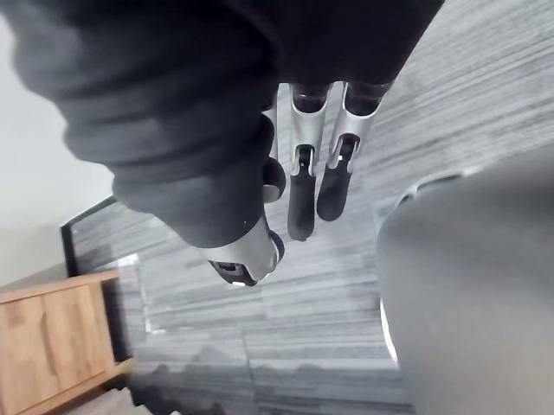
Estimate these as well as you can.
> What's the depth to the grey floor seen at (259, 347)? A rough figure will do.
~825 millimeters
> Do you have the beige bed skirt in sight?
No
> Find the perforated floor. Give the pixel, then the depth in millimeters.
No perforated floor visible
